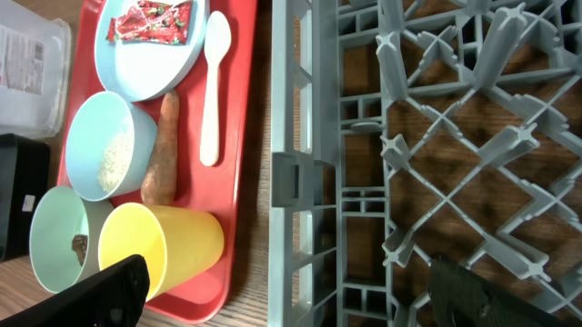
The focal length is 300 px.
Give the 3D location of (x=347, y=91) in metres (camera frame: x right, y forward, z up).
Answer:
(0.050, 0.247, 0.060)

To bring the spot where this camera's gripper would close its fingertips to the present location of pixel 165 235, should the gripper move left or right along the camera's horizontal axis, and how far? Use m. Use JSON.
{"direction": "left", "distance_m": 0.088}

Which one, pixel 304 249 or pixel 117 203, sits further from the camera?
pixel 117 203

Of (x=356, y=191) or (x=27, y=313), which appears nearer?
(x=27, y=313)

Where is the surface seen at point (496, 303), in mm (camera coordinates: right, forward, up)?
(47, 65, -32)

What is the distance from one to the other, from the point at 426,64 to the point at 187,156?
0.241 m

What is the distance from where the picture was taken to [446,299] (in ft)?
0.279

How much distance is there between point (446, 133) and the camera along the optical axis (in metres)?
0.211

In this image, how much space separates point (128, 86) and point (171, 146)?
0.126m

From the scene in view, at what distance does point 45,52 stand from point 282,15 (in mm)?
437

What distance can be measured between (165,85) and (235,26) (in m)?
0.098

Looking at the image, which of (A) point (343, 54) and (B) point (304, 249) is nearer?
(B) point (304, 249)

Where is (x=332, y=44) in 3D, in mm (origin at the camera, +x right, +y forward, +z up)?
(35, 231, 92)

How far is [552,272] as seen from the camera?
180 mm

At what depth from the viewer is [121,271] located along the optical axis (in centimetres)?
8.0

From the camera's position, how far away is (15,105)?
0.392 meters

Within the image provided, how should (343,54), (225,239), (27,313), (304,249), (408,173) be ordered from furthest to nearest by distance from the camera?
(225,239)
(343,54)
(408,173)
(304,249)
(27,313)

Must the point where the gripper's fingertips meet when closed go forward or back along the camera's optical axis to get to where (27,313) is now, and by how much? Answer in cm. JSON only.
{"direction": "back", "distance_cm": 3.7}

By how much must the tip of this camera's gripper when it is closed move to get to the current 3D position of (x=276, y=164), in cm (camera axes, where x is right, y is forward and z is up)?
(-0.6, 6.6, 3.4)

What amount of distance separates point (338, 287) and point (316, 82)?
5.85 inches

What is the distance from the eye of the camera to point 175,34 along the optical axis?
0.332m

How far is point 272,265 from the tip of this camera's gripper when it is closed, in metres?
0.063

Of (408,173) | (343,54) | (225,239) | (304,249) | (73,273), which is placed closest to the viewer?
(304,249)

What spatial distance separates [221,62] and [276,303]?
0.247 meters

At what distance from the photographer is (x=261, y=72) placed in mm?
291

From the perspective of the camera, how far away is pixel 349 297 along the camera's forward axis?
0.220 metres

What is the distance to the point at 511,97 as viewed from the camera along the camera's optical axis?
0.597 feet
